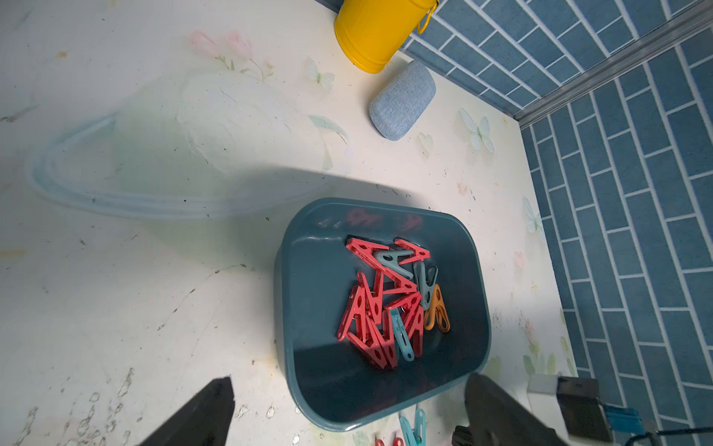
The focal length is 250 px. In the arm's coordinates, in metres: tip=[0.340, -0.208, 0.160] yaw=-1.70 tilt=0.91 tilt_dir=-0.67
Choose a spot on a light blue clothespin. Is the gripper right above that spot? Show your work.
Light blue clothespin: at (387, 257)
Where the gripper would land: (253, 343)
Offset right in the picture ≈ 0.145 m
Offset up in the picture ≈ 0.082 m
Picture right, in the arm's axes = (cos(yaw), sin(yaw)) = (cos(-1.70), sin(-1.70)) = (-0.129, -0.992)
Picture up, in the arm's axes = (-sin(yaw), cos(yaw)) = (0.992, -0.129)
Move = offset right × picture right + offset up × picture up = 0.145 × (-0.129, -0.992) + 0.082 × (0.992, -0.129) = (0.063, -0.154) m
New position = tip + move = (0.340, -0.208) + (0.063, -0.154) = (0.403, -0.362) m
Distance to move = √(0.063² + (-0.154)²) = 0.166 m
Lined up (within 0.02 m)? 0.166 ≥ 0.02, so no
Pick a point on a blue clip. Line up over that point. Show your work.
Blue clip: at (397, 324)
Where the gripper would land: (253, 343)
Offset right in the picture ≈ 0.150 m
Offset up in the picture ≈ 0.010 m
Picture right, in the arm's axes = (cos(yaw), sin(yaw)) = (cos(-1.70), sin(-1.70)) = (-0.129, -0.992)
Picture up, in the arm's axes = (-sin(yaw), cos(yaw)) = (0.992, -0.129)
Move = offset right × picture right + offset up × picture up = 0.150 × (-0.129, -0.992) + 0.010 × (0.992, -0.129) = (-0.009, -0.150) m
New position = tip + move = (0.340, -0.208) + (-0.009, -0.150) = (0.331, -0.358) m
Distance to move = √((-0.009)² + (-0.150)²) = 0.150 m
Lined up before the move (within 0.02 m)? 0.150 ≥ 0.02, so no
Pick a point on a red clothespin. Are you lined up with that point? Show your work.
Red clothespin: at (422, 253)
Where the gripper would land: (253, 343)
Offset right in the picture ≈ 0.205 m
Offset up in the picture ≈ 0.093 m
Picture right, in the arm's axes = (cos(yaw), sin(yaw)) = (cos(-1.70), sin(-1.70)) = (-0.129, -0.992)
Picture up, in the arm's axes = (-sin(yaw), cos(yaw)) = (0.992, -0.129)
Move = offset right × picture right + offset up × picture up = 0.205 × (-0.129, -0.992) + 0.093 × (0.992, -0.129) = (0.066, -0.215) m
New position = tip + move = (0.340, -0.208) + (0.066, -0.215) = (0.406, -0.423) m
Distance to move = √(0.066² + (-0.215)²) = 0.225 m
Lined up (within 0.02 m)? 0.225 ≥ 0.02, so no
